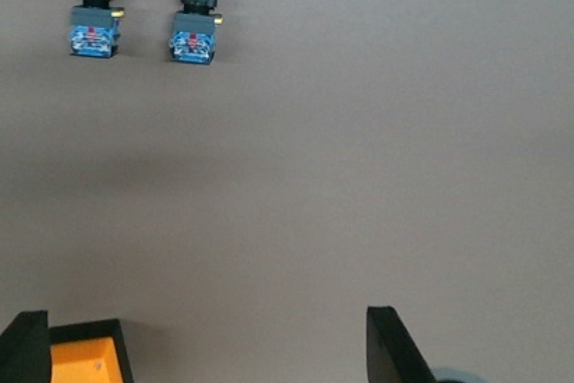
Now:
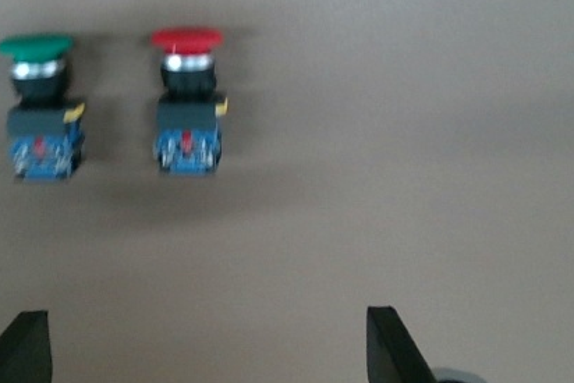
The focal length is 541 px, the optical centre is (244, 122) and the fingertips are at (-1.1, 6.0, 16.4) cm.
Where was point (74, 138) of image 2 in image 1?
[115, 33]
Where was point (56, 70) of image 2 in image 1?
out of view
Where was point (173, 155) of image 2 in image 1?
[182, 49]
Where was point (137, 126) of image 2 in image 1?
[157, 31]
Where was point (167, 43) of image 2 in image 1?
out of view
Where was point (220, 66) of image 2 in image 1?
out of view
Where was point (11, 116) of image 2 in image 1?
[74, 10]
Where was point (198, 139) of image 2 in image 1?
[200, 40]
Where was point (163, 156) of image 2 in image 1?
[175, 49]
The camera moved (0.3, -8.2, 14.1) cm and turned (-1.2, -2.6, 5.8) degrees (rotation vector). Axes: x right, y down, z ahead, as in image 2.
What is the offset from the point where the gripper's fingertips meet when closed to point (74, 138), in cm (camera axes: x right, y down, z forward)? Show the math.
Same point in image 1: (115, 33)
Lens distortion: small
With the camera's turn undone = (115, 33) rotated by (1.2, 2.6, -5.8) degrees = (131, 34)
Parallax in y = 34 - 138 = -104 px
Pixels from centre = 34 - 122 = -88 px
Depth = (focal length * move down - pixels from centre * move ahead) / parallax = (541 * (-8.2) - (-88) * 14.1) / (-104) = (-4436.2 - (-1240.8)) / (-104) = -3195.4 / (-104) = 30.7 cm
Right of the camera = (x - centre x) * depth / focal length = (74 - 244) * 30.7 / 541 = -9.6 cm
Down from the camera = (y - centre y) * depth / focal length = (138 - 122) * 30.7 / 541 = 0.9 cm
Offset = (right, down, depth) - fingertips = (-9.6, 0.9, 30.7) - (-1.1, 6.0, 16.4) = (-8.5, -5.1, 14.3) cm
If I closed now, would that point be between the fingertips? no
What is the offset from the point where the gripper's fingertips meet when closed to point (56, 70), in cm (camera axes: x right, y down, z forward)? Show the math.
Same point in image 1: out of view, so can't triangulate
Depth by eye ~ 29.2 cm
Right of the camera = (x - centre x) * depth / focal length = (56 - 244) * 29.2 / 541 = -10.1 cm
Down from the camera = (y - centre y) * depth / focal length = (70 - 122) * 29.2 / 541 = -2.8 cm
Offset = (right, down, depth) - fingertips = (-10.1, -2.8, 29.2) - (-1.1, 6.0, 16.4) = (-9.0, -8.8, 12.8) cm
If I closed now, would that point be between the fingertips? no
